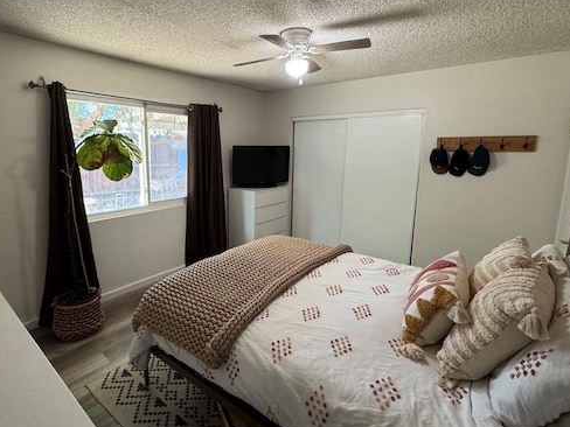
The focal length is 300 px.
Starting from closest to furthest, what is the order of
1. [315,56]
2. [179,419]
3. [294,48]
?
[179,419] < [294,48] < [315,56]

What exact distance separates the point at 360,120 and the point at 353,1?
6.87ft

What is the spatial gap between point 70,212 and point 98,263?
25.4 inches

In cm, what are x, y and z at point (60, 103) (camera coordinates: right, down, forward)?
(-176, -86, 208)

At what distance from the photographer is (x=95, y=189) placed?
2.60 meters

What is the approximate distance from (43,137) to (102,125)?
0.47 meters

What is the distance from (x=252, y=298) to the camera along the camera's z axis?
66.4 inches

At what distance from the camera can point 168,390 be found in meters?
1.89

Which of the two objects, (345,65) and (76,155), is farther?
(345,65)

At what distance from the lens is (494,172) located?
3.09 m

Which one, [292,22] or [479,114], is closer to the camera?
[292,22]

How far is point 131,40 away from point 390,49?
6.78 feet

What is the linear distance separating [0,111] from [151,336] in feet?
6.34

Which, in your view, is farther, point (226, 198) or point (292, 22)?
point (226, 198)

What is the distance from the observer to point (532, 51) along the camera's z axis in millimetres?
2666

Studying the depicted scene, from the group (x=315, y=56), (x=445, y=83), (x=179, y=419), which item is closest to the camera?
(x=179, y=419)

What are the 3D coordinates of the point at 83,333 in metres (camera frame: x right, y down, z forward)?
(-1.58, 0.92, 2.23)

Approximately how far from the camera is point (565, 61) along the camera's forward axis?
2.67 metres

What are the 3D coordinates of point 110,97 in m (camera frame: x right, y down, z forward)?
(-1.63, -1.08, 2.53)

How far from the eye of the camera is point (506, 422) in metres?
1.06

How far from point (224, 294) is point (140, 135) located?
208cm

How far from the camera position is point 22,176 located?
2.07 metres

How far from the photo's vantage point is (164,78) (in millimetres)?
2911
